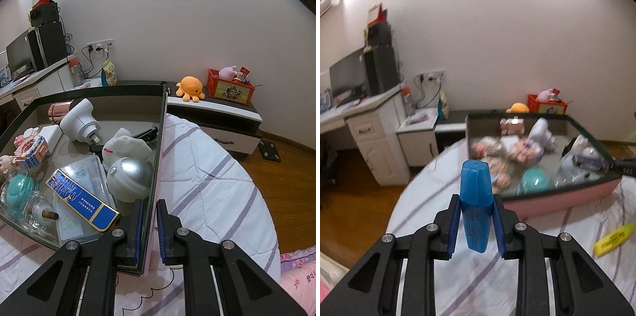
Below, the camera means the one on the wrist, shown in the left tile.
A string stretched from the storage box at <160, 151> to the teal ball at <20, 187> would measure 0.17m.
In camera coordinates, the storage box at <160, 151> has a depth of 0.13m.
The distance from the camera to the teal ball at <20, 187> comes out to 0.12m.
The low cabinet at <220, 114> lies at roughly 0.87m from the camera.
